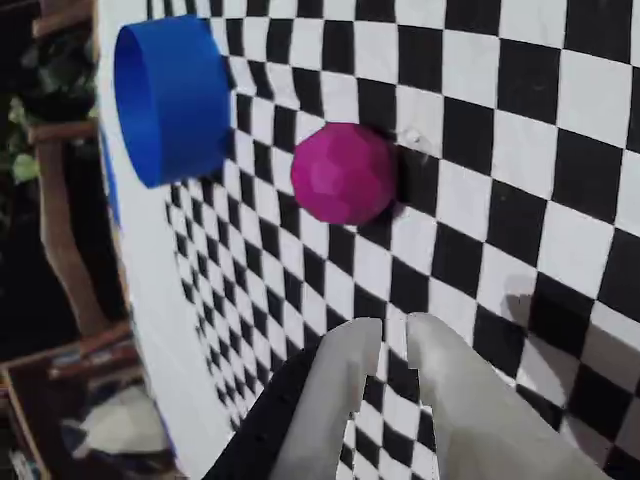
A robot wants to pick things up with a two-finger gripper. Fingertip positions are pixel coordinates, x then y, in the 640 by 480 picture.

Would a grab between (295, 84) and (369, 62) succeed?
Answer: No

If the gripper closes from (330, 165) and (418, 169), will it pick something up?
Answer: Yes

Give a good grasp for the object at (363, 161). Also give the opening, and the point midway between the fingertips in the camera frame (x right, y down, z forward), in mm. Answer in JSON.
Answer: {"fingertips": [[341, 110], [400, 230]], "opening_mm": 46, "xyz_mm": [3, -22, 179]}

